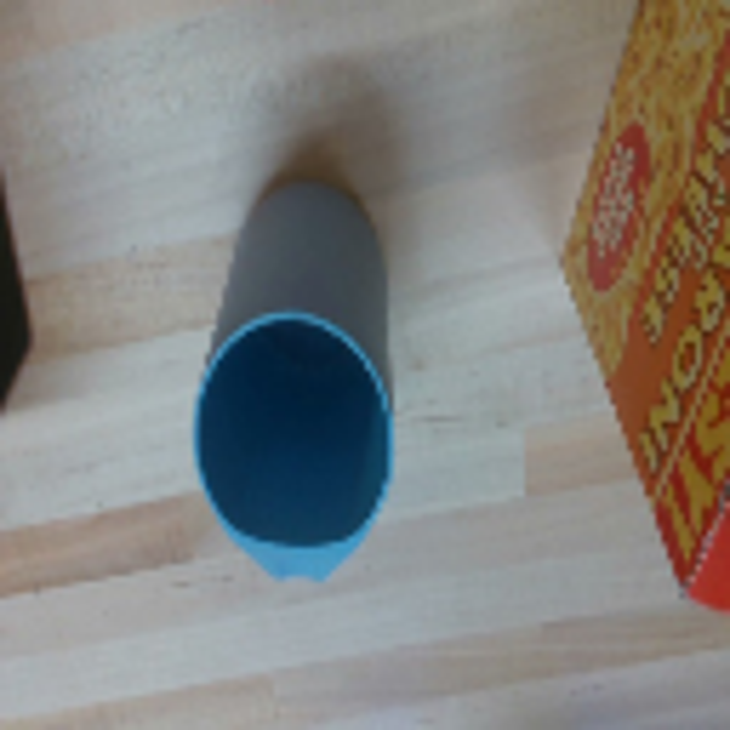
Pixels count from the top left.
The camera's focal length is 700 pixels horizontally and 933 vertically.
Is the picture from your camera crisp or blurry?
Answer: It is rather blurry, with soft edges and low detail.
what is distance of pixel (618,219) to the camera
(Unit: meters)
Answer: 0.266 metres
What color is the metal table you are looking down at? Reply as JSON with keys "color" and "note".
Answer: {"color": "light tan", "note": "The surface looks like wood planks, not metal."}
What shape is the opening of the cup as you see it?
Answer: A rounded oval
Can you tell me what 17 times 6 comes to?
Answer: 17 times 6 is 102.
